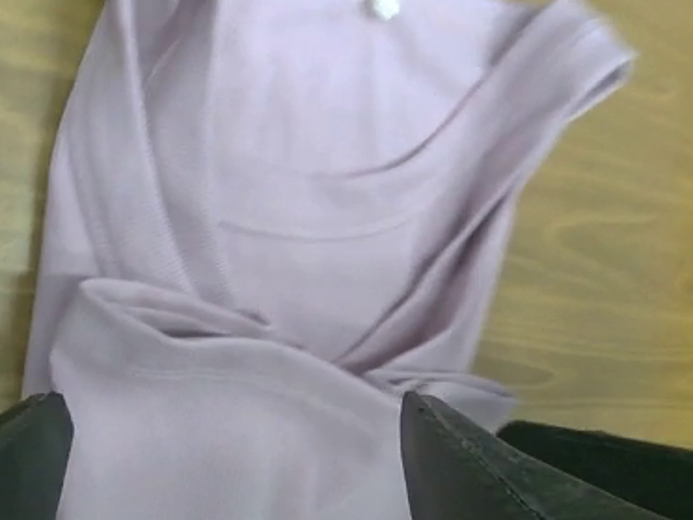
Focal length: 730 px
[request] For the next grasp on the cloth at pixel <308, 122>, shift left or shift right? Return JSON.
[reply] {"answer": "right"}
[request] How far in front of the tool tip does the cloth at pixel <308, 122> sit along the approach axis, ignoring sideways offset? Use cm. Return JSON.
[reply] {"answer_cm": 15.4}
